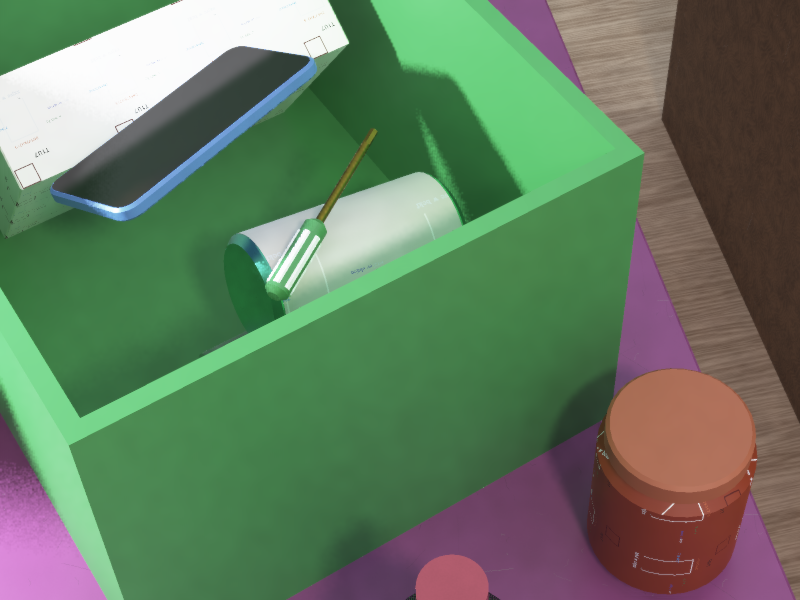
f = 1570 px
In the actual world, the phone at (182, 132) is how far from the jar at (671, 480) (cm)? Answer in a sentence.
It comes to 30.8 cm.
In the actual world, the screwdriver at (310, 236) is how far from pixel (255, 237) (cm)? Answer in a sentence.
It comes to 3.2 cm.
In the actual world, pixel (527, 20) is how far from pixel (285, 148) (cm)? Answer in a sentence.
It comes to 21.1 cm.
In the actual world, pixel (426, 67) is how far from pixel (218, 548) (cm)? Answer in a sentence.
It comes to 30.3 cm.
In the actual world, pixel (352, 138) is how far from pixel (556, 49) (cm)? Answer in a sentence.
It comes to 16.7 cm.
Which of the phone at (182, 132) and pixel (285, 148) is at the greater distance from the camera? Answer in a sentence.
It would be pixel (285, 148).
